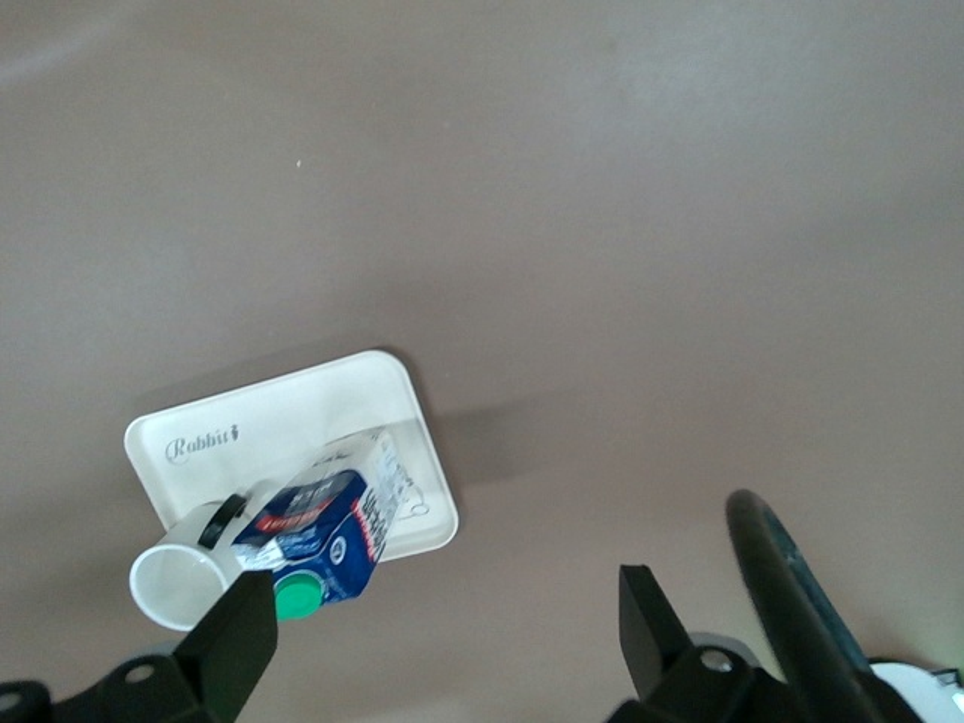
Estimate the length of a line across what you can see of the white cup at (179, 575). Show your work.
True size ≈ 13.1 cm
Endpoints: (146, 613), (243, 505)
Size in pixels = √((243 - 146)² + (613 - 505)²) = 145 px
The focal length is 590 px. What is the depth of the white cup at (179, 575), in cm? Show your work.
Depth = focal length × true size / size in pixels = 590 × 13.1 / 145 = 53.3 cm
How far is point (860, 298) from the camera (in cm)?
51.7
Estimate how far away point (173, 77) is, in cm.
49.8
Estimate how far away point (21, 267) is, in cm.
55.5
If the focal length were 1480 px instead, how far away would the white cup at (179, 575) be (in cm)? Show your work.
Depth = focal length × true size / size in pixels = 1480 × 13.1 / 145 = 133.7 cm
